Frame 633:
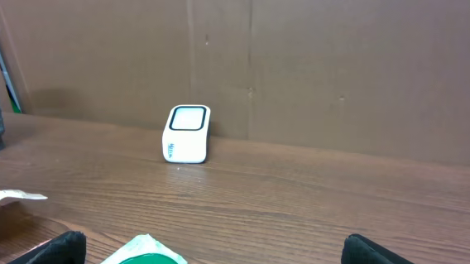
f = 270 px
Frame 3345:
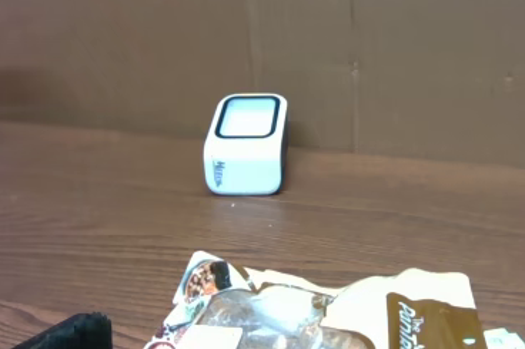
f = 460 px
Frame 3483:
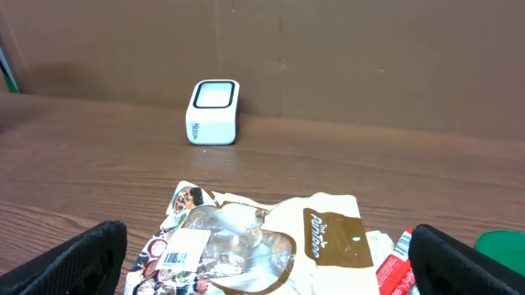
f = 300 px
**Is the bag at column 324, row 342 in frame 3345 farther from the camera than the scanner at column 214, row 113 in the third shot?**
no

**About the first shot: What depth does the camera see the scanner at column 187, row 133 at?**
21.0 inches

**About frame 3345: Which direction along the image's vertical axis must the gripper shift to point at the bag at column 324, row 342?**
down

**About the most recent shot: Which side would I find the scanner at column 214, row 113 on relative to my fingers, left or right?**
left

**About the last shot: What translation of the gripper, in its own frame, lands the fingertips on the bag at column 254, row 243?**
left by 0.6 inches; down by 6.3 inches; forward by 6.1 inches

